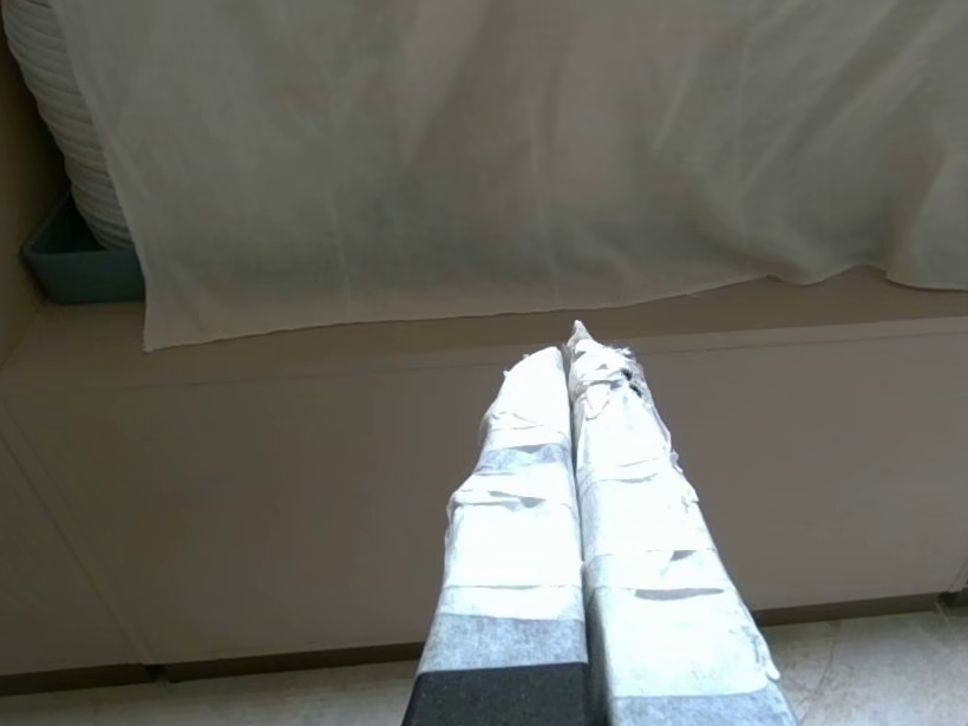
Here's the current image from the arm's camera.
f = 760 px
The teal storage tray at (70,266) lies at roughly 54 cm from the camera.
